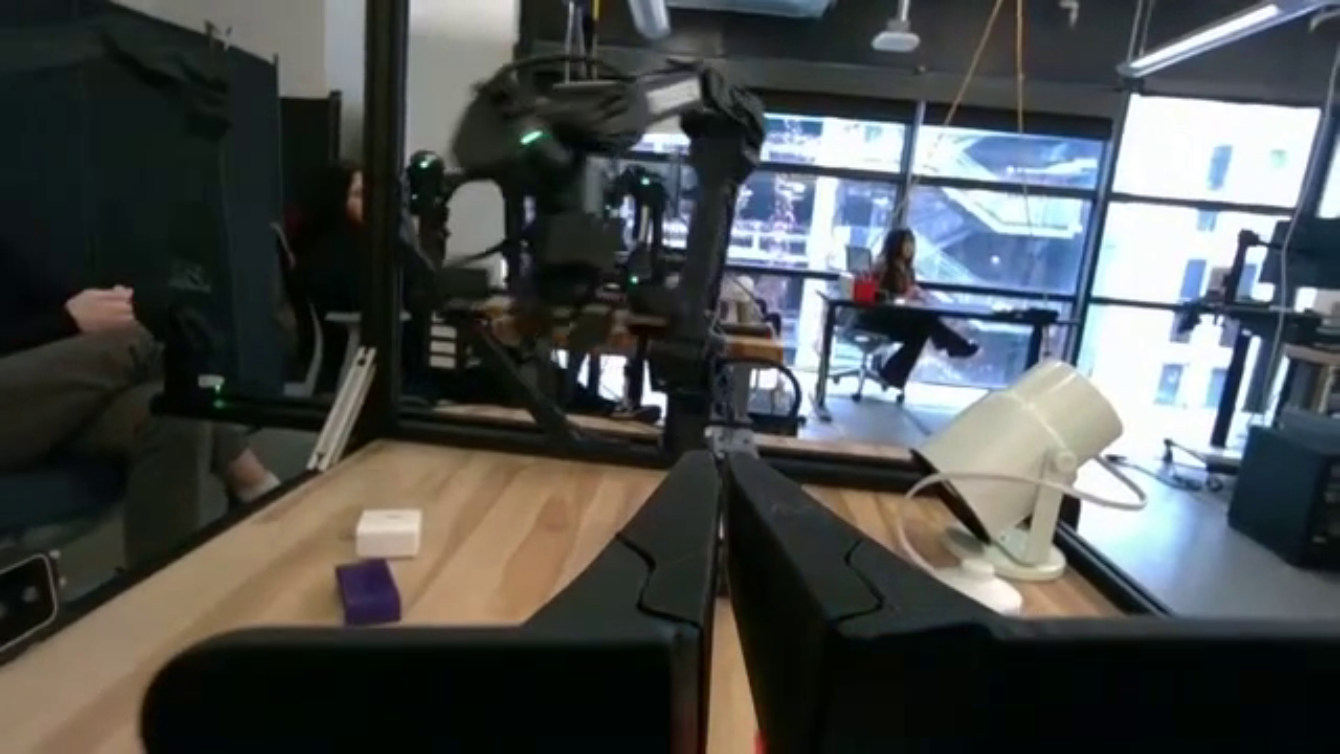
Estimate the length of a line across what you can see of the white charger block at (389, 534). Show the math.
Actual size ~ 4.6 cm
Edges: (356, 534), (419, 534)
Size in the image = 419 - 356 = 63 px
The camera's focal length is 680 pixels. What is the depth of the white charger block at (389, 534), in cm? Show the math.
Distance = focal length * actual size / size in the image = 680 * 4.6 / 63 = 49.7 cm
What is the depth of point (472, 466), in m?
0.740
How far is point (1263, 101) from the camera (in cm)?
372.9
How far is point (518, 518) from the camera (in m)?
0.618
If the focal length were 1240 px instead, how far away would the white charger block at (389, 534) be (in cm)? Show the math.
Distance = focal length * actual size / size in the image = 1240 * 4.6 / 63 = 90.5 cm
